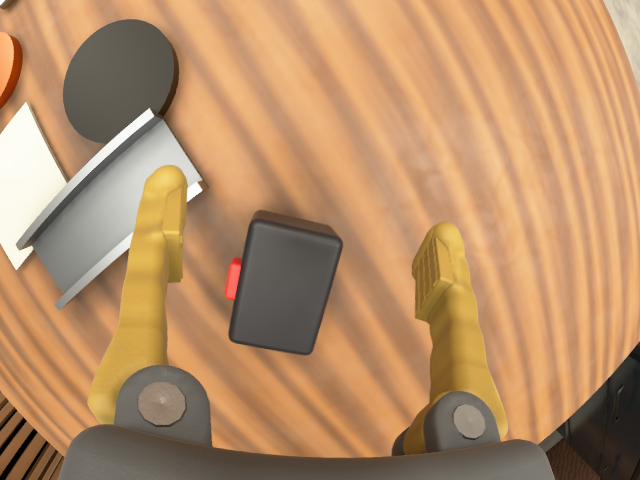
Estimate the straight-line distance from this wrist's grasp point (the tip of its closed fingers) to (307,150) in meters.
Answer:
0.118

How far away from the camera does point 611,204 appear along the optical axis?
29.4 cm

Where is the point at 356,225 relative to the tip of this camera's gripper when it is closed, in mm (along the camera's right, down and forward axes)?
(33, -3, 120)

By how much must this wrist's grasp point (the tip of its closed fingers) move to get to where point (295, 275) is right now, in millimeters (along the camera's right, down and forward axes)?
(-11, 31, 71)

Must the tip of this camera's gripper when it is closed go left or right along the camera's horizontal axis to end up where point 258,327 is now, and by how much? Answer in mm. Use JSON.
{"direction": "left", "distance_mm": 37}

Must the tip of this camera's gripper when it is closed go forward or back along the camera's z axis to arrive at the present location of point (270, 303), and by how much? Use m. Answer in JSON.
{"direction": "forward", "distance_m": 0.073}

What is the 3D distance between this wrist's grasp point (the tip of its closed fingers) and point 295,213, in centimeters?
11.3

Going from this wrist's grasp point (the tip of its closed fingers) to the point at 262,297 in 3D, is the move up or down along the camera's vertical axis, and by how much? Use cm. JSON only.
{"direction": "down", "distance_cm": 4.5}

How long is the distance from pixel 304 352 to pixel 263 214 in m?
0.100

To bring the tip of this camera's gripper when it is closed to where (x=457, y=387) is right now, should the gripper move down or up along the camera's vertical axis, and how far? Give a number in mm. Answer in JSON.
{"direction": "down", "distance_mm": 46}

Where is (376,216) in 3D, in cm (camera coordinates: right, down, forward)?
(4.5, -1.9, 25.6)

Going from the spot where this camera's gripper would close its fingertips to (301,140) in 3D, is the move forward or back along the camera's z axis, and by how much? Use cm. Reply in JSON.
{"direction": "forward", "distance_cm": 10.0}

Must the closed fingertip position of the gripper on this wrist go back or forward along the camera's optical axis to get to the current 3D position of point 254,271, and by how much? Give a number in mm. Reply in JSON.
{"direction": "forward", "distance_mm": 66}

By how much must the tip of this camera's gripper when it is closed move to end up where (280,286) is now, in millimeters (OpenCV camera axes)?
(-21, 38, 71)

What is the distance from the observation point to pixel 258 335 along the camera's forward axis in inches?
8.37

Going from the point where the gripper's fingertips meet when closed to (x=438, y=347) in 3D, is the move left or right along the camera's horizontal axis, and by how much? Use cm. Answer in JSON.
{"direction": "right", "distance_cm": 4.2}

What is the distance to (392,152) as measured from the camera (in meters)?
0.246

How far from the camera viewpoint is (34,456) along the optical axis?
1.160 feet

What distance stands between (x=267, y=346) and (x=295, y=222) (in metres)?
0.087

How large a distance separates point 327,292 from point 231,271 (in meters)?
0.064
